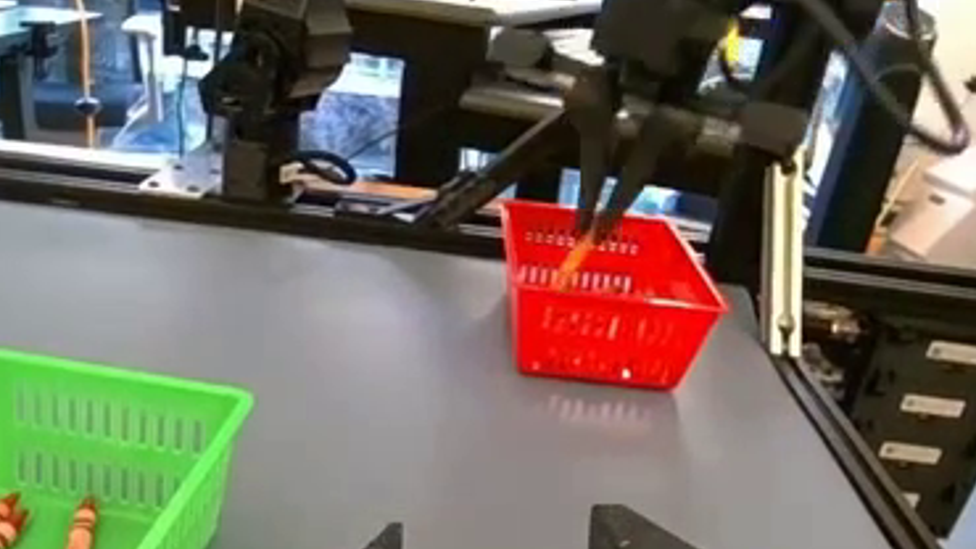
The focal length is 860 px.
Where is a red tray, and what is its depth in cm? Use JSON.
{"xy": [615, 310], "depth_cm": 43.9}
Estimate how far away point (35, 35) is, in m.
2.057
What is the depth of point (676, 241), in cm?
52.7
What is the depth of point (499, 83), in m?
0.925
